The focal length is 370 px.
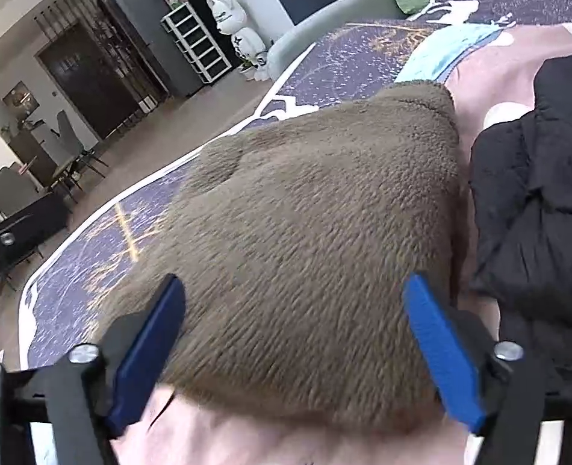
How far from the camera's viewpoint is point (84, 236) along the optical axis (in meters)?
0.637

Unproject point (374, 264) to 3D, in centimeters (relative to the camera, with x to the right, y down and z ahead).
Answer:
(4.8, 1.8, 19.8)

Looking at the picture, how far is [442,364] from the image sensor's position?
0.096 meters

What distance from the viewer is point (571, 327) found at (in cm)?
14.6

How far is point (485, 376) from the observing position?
0.078m

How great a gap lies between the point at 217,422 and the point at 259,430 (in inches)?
1.83

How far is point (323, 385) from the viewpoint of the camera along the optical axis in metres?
0.183

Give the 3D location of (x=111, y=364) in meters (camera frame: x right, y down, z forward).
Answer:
(-0.042, 0.033, 0.079)

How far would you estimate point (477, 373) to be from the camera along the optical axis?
78mm

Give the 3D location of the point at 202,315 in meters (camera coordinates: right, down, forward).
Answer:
(-0.049, 0.049, 0.211)

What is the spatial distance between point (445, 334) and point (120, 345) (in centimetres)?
8.8

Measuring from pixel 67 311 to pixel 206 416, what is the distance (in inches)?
13.25

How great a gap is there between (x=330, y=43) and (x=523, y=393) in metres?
0.695

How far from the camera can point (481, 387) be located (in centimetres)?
7.6

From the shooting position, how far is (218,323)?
205 millimetres

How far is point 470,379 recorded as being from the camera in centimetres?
7.8

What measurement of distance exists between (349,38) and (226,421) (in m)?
0.631

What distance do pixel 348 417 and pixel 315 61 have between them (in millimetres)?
618
